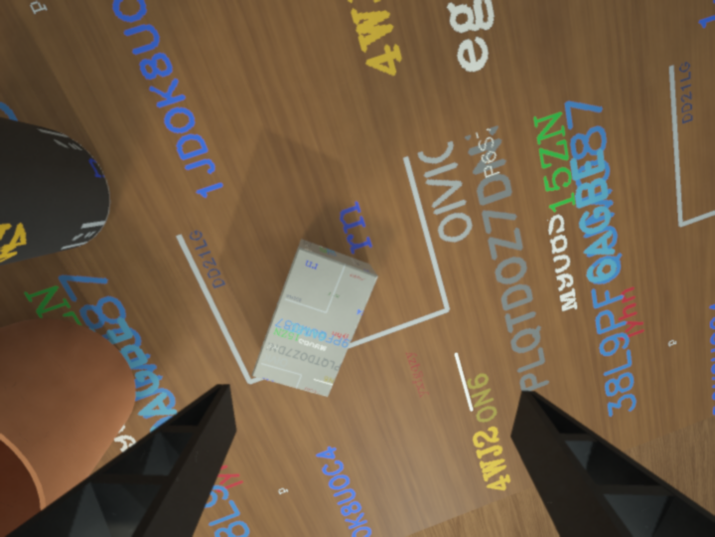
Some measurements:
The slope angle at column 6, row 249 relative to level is 90°.
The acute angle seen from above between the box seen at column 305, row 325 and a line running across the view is 68°.
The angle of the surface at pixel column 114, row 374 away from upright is 5°.
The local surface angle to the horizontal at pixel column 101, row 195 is 90°.
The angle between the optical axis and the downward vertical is 15°.
